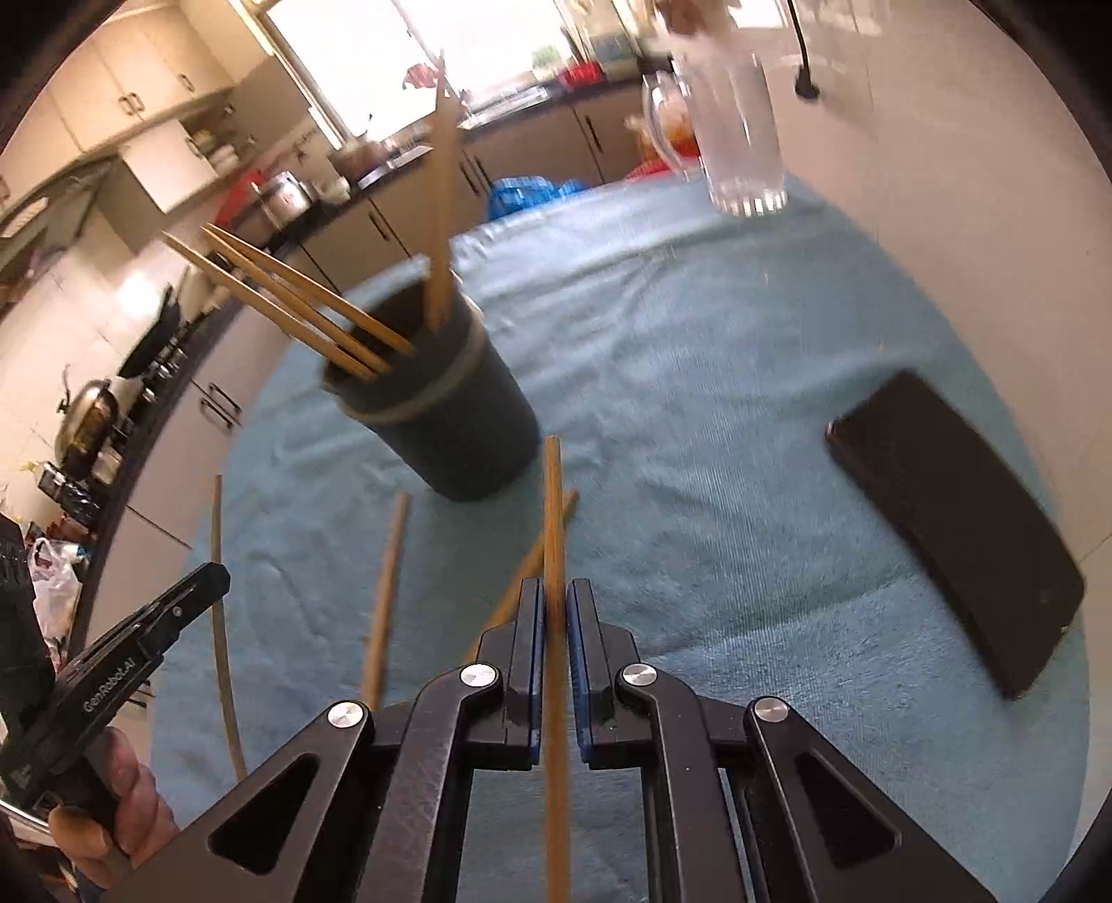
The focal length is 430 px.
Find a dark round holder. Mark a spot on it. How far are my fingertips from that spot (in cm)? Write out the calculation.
Where the fingertips would meet: pixel (551, 597), depth ~ 12.9 cm
Dark round holder: pixel (453, 412), depth ~ 18.5 cm
Forward = object depth - fingertip depth = 18.5 - 12.9 = 5.6 cm
Right of the fingertips ~ -4.3 cm
Down from the fingertips ~ -6.6 cm
Distance = sqrt(forward**2 + right**2 + down**2) = sqrt(5.6**2 + (-4.3)**2 + (-6.6)**2) = 9.7 cm
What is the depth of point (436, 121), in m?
0.12
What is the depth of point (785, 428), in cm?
18.7
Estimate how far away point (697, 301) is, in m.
0.26
